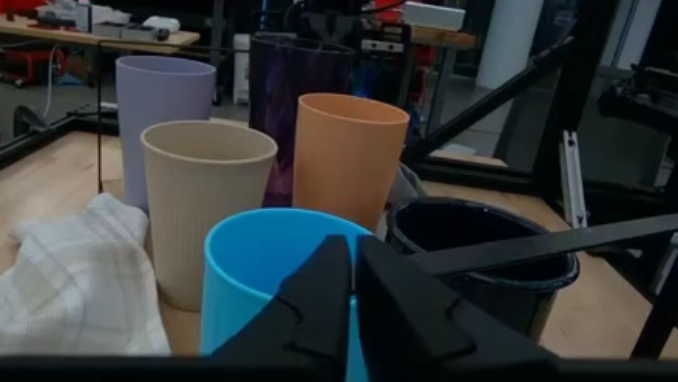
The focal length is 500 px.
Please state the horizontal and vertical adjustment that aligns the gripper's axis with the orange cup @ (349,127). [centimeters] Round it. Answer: right: 1 and down: 2
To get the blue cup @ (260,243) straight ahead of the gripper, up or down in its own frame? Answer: down
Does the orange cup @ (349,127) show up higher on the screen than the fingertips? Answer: Yes.
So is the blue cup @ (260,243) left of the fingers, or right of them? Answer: left
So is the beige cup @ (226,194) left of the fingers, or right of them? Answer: left
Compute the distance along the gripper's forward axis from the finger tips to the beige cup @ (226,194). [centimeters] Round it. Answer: 17
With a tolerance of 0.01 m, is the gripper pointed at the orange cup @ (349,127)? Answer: No.
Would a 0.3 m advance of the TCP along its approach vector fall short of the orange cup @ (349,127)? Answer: No.
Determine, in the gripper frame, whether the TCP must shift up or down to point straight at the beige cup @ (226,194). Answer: down
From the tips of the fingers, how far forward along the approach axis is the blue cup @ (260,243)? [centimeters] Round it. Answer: 14
